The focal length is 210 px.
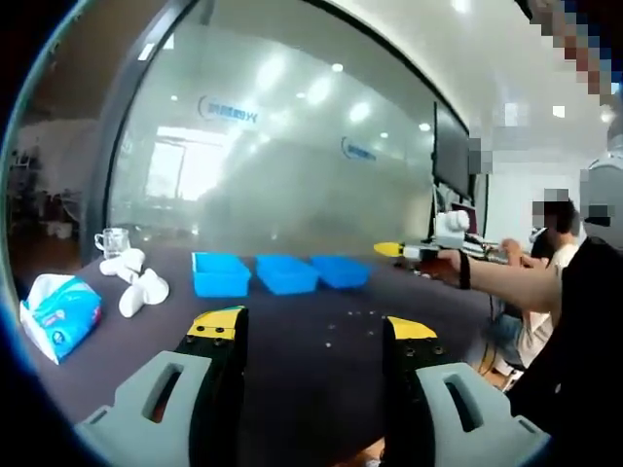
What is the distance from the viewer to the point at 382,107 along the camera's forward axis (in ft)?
3.415

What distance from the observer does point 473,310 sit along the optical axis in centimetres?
38.5

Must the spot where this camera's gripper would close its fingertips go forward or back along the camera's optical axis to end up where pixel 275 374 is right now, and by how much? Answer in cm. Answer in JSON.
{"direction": "forward", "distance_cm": 6.7}

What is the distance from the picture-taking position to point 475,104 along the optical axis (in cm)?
151.6

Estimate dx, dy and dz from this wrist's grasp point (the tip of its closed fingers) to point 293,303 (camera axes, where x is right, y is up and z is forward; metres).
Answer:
(-0.049, -0.112, 0.283)

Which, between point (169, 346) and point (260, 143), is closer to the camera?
point (169, 346)

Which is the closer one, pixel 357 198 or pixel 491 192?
pixel 357 198

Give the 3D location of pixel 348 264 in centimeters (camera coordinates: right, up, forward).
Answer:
(9.9, -12.4, 64.8)

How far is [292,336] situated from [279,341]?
1.03 inches

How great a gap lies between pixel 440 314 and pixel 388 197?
0.847m

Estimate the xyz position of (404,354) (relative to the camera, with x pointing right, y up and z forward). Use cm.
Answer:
(3.4, -5.1, 6.5)

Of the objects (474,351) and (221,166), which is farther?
(221,166)

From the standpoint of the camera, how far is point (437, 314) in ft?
1.257

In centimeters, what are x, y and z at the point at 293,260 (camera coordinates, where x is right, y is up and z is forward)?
(-7.1, -10.2, 59.3)

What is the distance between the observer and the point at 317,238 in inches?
35.79

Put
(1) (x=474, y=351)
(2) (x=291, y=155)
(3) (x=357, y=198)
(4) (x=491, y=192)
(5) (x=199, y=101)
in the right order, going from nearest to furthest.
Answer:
(1) (x=474, y=351), (5) (x=199, y=101), (2) (x=291, y=155), (3) (x=357, y=198), (4) (x=491, y=192)

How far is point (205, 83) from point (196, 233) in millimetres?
569

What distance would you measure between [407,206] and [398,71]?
100.8 cm

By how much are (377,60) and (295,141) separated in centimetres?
89.5

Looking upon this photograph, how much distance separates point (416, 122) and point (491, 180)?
2938mm

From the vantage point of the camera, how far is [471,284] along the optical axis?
1.008 ft

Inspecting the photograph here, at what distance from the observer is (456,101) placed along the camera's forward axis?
155.8cm

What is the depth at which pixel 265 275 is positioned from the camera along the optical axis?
470 millimetres

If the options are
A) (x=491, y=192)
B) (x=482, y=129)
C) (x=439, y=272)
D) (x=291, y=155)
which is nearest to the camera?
(x=439, y=272)

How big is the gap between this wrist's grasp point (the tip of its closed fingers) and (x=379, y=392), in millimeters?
163

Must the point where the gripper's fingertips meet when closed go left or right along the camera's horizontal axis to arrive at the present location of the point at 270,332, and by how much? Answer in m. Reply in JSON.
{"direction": "left", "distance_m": 0.071}

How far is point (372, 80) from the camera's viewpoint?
982mm
